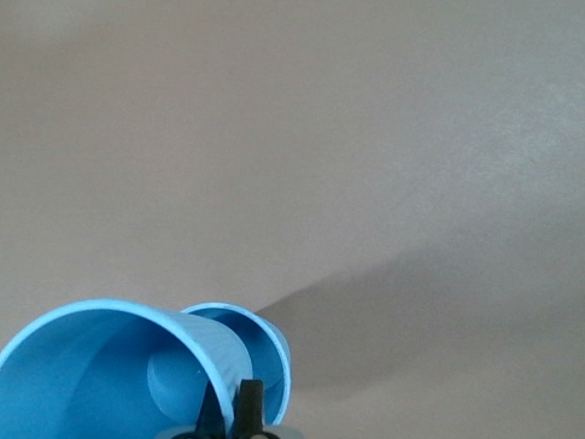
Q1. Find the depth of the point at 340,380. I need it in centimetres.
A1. 34.0 centimetres

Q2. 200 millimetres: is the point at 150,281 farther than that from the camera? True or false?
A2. True

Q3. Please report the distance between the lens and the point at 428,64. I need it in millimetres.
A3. 368 millimetres

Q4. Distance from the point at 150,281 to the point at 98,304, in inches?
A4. 9.3 inches

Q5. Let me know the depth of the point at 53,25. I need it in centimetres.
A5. 41.8 centimetres

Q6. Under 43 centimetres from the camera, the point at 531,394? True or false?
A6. True

